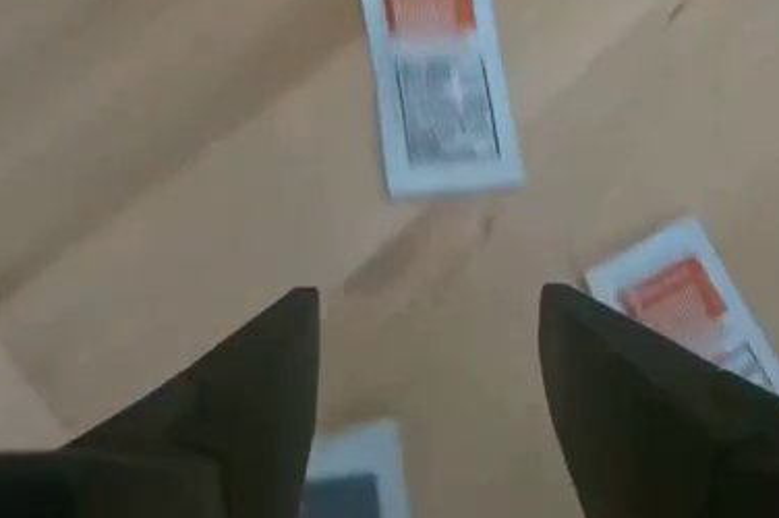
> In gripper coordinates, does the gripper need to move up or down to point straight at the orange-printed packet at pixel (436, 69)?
up
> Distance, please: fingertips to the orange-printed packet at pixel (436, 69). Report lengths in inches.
2.7in
